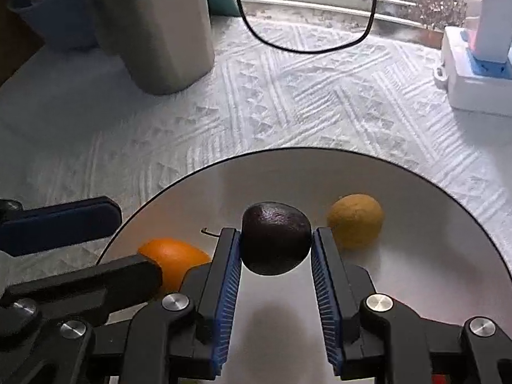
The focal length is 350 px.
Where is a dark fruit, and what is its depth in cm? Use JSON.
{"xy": [275, 246], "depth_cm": 11.4}
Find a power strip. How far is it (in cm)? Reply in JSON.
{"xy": [503, 76], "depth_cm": 18.7}
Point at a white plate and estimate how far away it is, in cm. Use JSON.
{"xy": [464, 257], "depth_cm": 12.4}
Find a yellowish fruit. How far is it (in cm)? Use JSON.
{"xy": [355, 219], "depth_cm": 14.0}
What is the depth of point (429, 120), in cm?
20.6
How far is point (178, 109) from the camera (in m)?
0.239
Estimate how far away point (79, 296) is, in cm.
8.5
